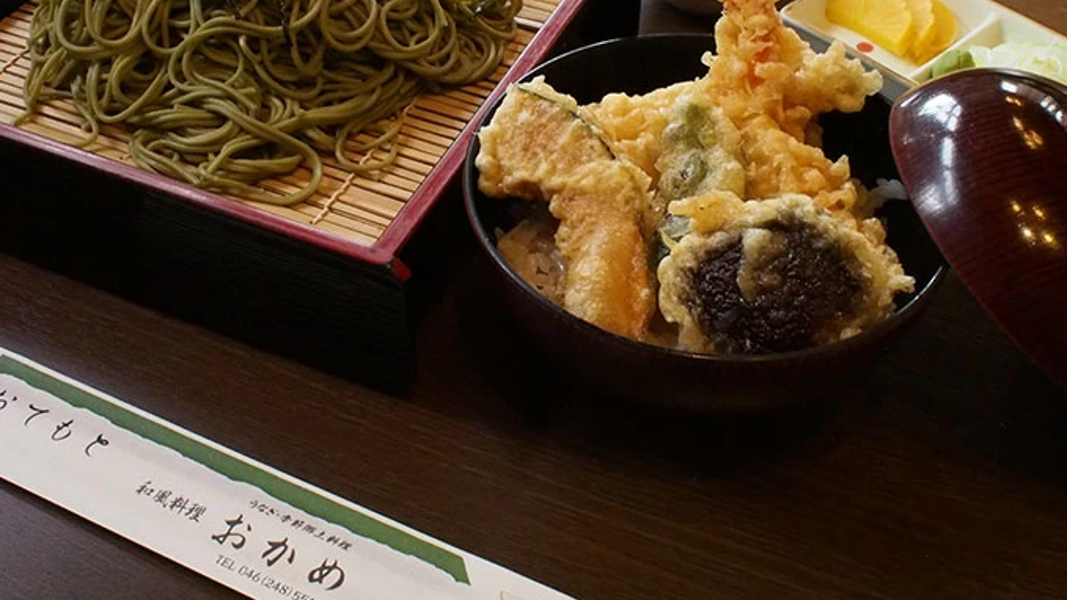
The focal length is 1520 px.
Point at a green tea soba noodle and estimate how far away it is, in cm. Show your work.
Location: (261, 24)
Edges: (30, 43), (520, 0)
Size in pixels = √((520 − 30)² + (43 − 0)²) = 492 px
Physical size ≈ 16.4 cm
Depth = focal length × physical size / size in pixels = 1520 × 16.4 / 492 = 50.7 cm
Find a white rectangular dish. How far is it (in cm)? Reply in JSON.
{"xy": [960, 3], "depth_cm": 58.3}
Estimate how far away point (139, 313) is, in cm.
47.6
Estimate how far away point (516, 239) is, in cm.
45.0
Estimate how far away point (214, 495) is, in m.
0.426
